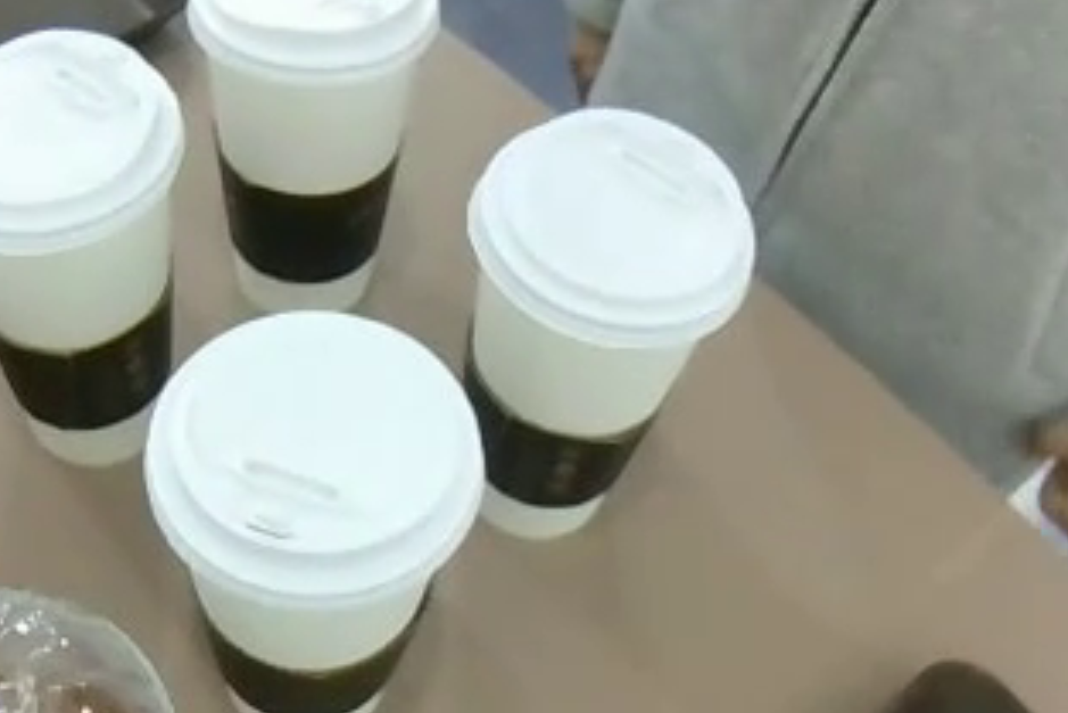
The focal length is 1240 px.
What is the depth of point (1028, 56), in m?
0.463
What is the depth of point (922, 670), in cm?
48.3
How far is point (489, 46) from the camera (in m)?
1.946
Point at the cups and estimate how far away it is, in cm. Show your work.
Position in the image: (312, 492)
Endpoints: (148, 434), (432, 583)
Size in pixels = √((432 − 148)² + (583 − 434)²) = 321 px
Actual size ≈ 8.4 cm
Depth = focal length × actual size ÷ size in pixels = 1240 × 8.4 ÷ 321 = 32.4 cm
